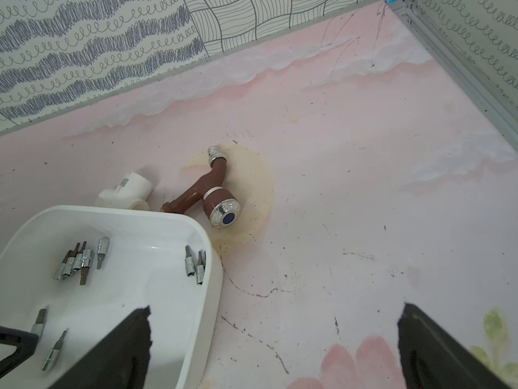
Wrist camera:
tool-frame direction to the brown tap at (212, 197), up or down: down
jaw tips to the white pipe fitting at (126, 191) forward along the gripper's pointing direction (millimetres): 220
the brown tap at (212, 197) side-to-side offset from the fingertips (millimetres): left 69
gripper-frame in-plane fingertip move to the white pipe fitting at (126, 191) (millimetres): left 184 and down 83
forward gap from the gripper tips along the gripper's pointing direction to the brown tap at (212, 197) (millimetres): 193
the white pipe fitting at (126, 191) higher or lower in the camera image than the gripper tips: higher
